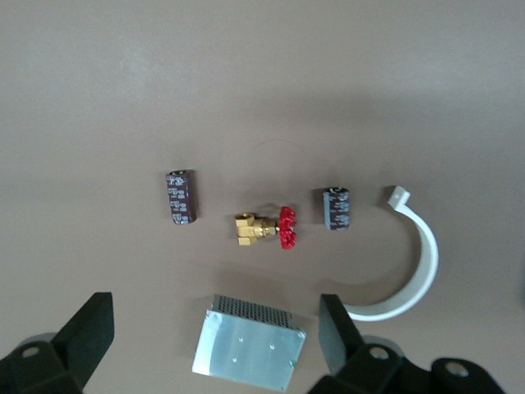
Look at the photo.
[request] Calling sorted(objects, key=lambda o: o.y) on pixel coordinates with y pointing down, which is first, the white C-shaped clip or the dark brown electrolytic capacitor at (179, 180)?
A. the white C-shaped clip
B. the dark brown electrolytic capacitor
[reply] B. the dark brown electrolytic capacitor
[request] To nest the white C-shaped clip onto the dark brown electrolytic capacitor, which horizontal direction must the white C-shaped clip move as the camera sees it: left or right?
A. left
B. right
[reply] A. left
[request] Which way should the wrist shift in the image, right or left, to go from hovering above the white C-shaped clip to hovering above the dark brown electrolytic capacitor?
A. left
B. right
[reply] A. left
